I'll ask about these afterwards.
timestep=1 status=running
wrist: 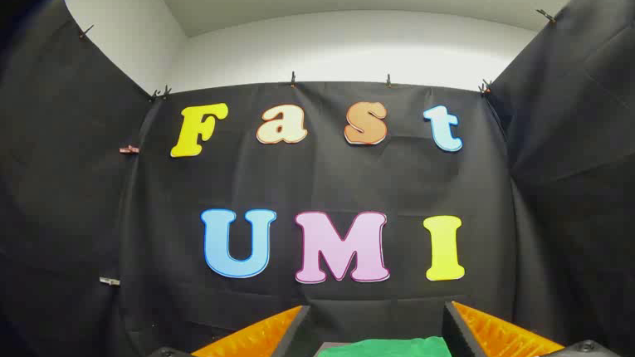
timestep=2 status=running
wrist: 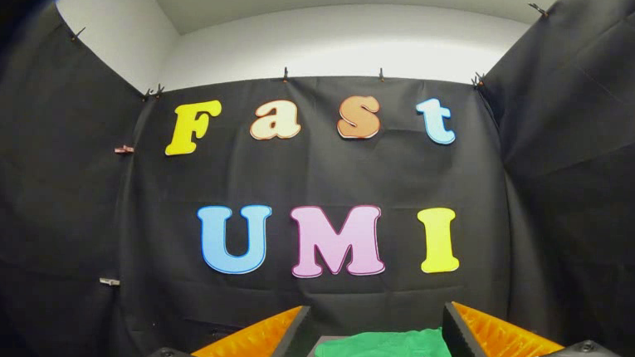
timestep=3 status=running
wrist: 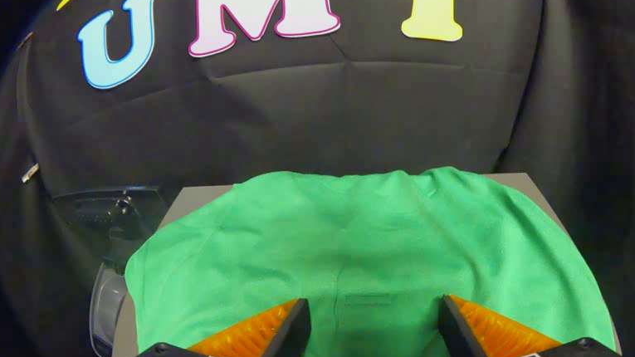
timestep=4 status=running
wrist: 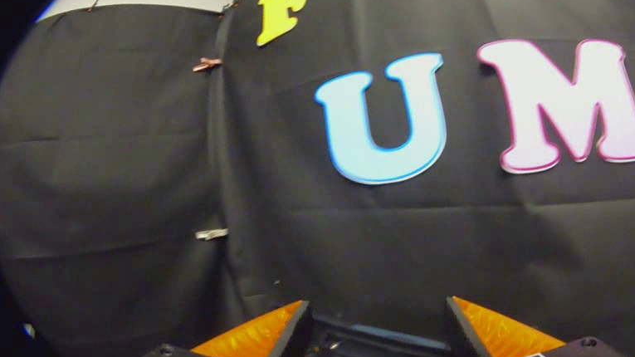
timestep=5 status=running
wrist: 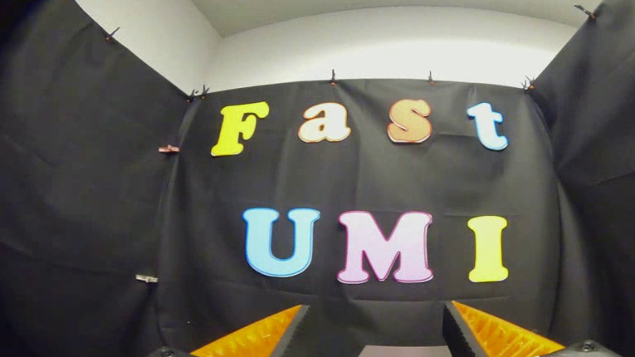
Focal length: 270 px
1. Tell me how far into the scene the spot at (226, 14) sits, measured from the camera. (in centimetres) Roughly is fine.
214 centimeters
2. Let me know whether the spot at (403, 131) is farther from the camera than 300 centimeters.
no
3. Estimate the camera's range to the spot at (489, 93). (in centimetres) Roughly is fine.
111 centimeters
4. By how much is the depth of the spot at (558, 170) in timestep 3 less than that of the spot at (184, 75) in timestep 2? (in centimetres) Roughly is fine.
139 centimeters
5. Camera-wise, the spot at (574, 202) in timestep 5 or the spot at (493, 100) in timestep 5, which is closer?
the spot at (574, 202) in timestep 5
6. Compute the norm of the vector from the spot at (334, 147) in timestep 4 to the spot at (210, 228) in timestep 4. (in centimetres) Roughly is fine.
55 centimeters
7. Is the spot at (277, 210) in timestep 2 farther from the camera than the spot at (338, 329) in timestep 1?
yes
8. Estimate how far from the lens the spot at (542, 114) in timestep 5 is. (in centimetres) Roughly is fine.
93 centimeters
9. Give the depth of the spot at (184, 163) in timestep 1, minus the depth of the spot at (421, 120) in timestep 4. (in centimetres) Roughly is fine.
64 centimeters
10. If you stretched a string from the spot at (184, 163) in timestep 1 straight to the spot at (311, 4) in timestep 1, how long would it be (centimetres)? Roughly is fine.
201 centimeters
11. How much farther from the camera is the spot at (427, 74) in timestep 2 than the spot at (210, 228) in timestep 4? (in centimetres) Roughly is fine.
58 centimeters
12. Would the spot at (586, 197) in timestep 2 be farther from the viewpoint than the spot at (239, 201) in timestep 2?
no
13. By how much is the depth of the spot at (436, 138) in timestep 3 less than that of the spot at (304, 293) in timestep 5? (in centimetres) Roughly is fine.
25 centimeters
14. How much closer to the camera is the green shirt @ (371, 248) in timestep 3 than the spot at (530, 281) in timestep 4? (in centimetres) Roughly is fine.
23 centimeters
